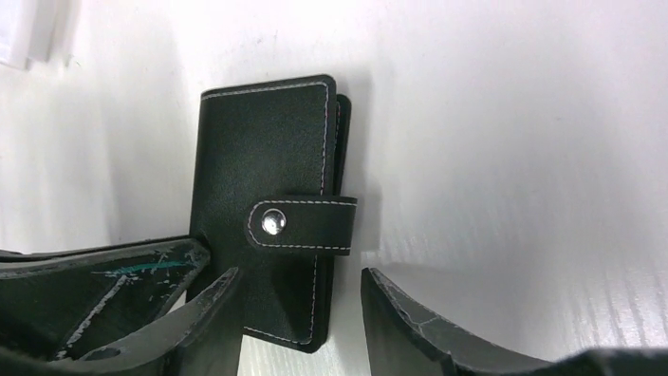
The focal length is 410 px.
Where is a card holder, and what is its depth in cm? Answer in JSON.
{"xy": [273, 216], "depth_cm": 15.0}
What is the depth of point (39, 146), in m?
0.294
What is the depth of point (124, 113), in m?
0.243
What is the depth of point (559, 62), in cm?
12.9
